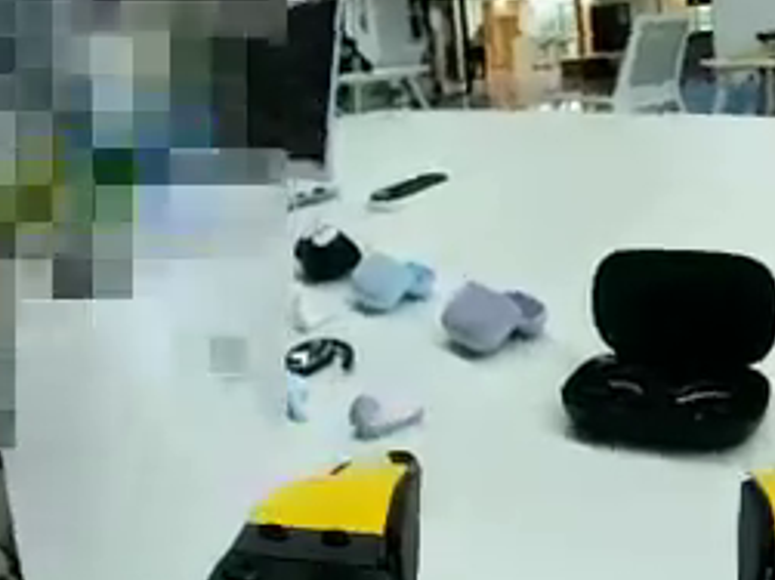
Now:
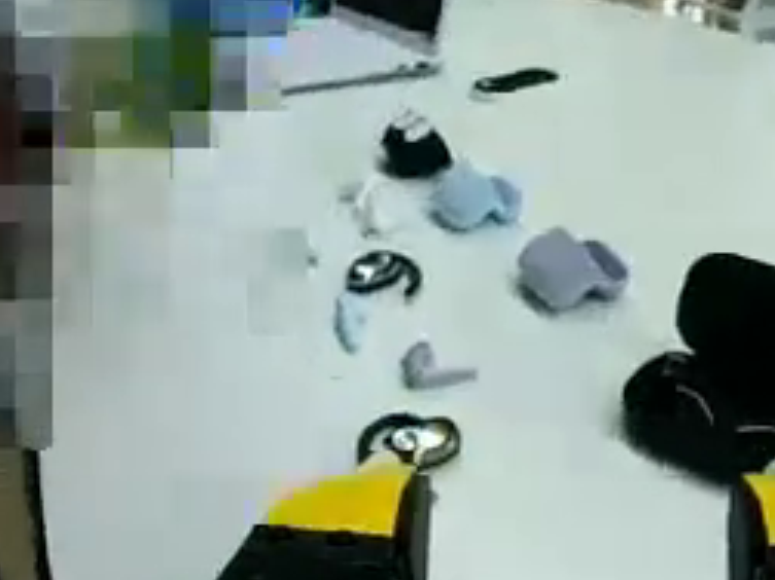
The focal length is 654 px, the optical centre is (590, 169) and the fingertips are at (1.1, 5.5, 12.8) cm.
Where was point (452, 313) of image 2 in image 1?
[388, 374]
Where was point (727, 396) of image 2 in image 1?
[656, 371]
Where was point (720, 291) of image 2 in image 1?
[626, 283]
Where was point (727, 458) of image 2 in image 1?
[674, 428]
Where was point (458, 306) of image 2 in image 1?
[393, 369]
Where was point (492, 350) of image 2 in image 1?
[432, 393]
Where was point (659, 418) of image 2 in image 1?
[599, 408]
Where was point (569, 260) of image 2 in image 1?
[489, 309]
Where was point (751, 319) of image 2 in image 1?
[659, 299]
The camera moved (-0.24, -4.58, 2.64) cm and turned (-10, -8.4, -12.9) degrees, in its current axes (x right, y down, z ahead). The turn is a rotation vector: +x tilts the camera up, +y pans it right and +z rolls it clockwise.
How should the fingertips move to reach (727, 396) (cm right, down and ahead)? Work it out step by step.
Match in image 1: (656, 371)
Lens distortion: large, but it has little effect on this depth
With the camera's turn undone = (656, 371) rotated by (10, 8.4, 12.9) degrees = (716, 275)
Disparity in y = 275 − 396 = -121 px
Pixels from centre = 275 − 169 = 106 px
Depth = (focal length × move down − pixels from centre × move ahead) ÷ disparity = (654 × (-4.58) − 106 × 2.64) ÷ (-121) = (-2995.32 − 279.84) ÷ (-121) = -3275.16 ÷ (-121) = 27.1 cm
Right of the camera ≈ 6.0 cm
Down from the camera ≈ 10.0 cm
Offset = (right, down, depth) − fingertips = (6.0, 10.0, 27.1) − (1.1, 5.5, 12.8) = (4.9, 4.5, 14.3) cm
Is that point where the fingertips would close? no
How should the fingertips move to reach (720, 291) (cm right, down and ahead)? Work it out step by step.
Match in image 1: (626, 283)
Lens distortion: small
With the camera's turn undone = (626, 283) rotated by (10, 8.4, 12.9) degrees = (708, 185)
Disparity in y = 185 − 291 = -106 px
Pixels from centre = 185 − 169 = 16 px
Depth = (focal length × move down − pixels from centre × move ahead) ÷ disparity = (654 × (-4.58) − 16 × 2.64) ÷ (-106) = (-2995.32 − 42.24) ÷ (-106) = -3037.56 ÷ (-106) = 28.7 cm
Right of the camera ≈ 5.9 cm
Down from the camera ≈ 5.5 cm
Offset = (right, down, depth) − fingertips = (5.9, 5.5, 28.7) − (1.1, 5.5, 12.8) = (4.8, 0.0, 15.9) cm
Is that point where the fingertips would close? no
